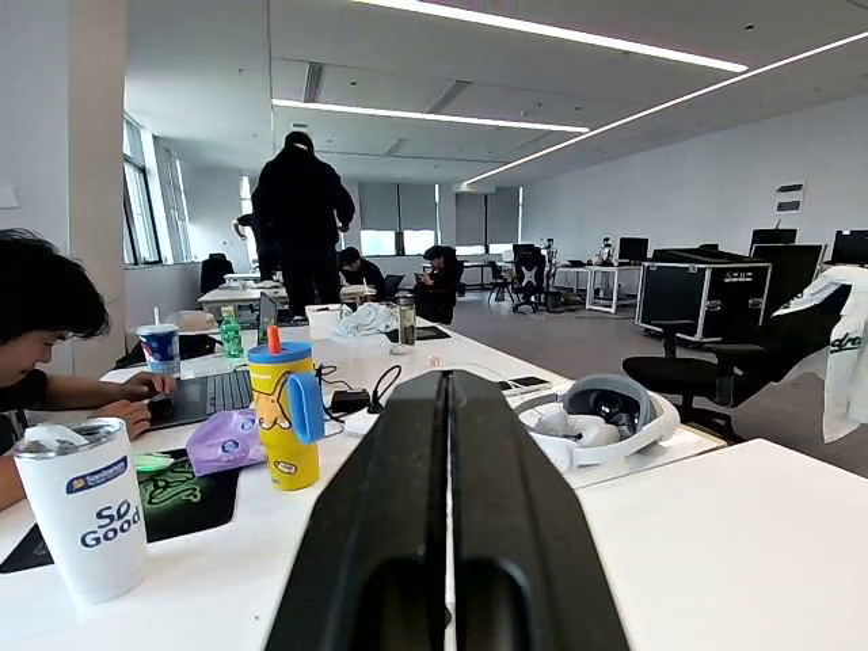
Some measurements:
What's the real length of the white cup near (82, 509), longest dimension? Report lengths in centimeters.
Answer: 17.2cm
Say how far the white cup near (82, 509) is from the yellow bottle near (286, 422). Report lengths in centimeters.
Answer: 23.1cm
